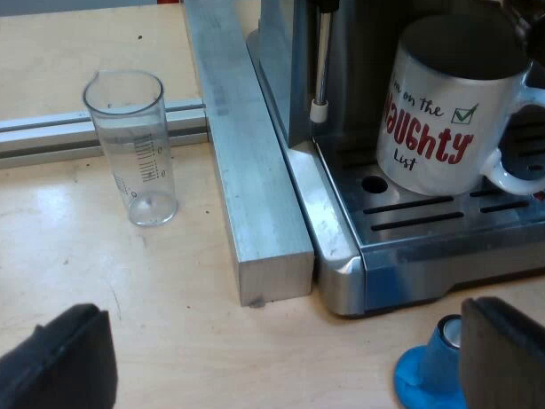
<question>Point to a blue tamper.</question>
<answer>(430, 375)</answer>
<question>Locate the white mug and estimate the distance from the camera (centimeters).</question>
<answer>(453, 114), 32.5 centimeters</answer>
<question>What's the spatial distance between point (20, 325) and point (278, 357) in centimeters? Reply in plain English.</question>
<answer>The Euclidean distance from point (20, 325) to point (278, 357) measures 17.5 centimeters.</answer>
<question>Which of these two is further from the camera: point (490, 19), the thick aluminium bar? Reply in plain English.</question>
<answer>Comparing point (490, 19) with the thick aluminium bar, the object at greater depth is the thick aluminium bar.</answer>
